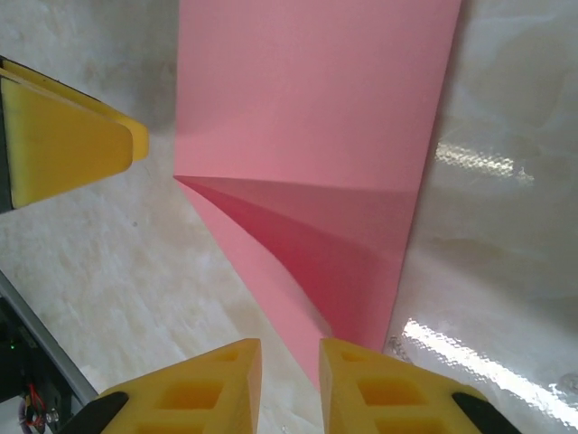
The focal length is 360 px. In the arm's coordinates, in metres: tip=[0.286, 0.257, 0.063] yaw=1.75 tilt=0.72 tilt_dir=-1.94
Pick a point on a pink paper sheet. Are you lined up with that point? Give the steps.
Pink paper sheet: at (308, 99)
Where the gripper would land if lowered vertically: (372, 302)
Error right in the picture: about -0.027 m
Error up in the picture: about 0.078 m
Picture right, in the arm's axes = (cos(yaw), sin(yaw)) = (cos(1.75), sin(1.75)) = (-0.178, 0.984)
Picture up, in the arm's axes = (-sin(yaw), cos(yaw)) = (-0.984, -0.178)
Move = error right * picture right + error up * picture up = -0.027 * (-0.178, 0.984) + 0.078 * (-0.984, -0.178) = (-0.072, -0.040) m
Goal = tip + move = (0.286, 0.257) + (-0.072, -0.040) = (0.214, 0.217) m
Distance to move = sqrt((-0.072)^2 + (-0.040)^2) = 0.082 m
Lined up (within 0.02 m)? 0.082 >= 0.02, so no
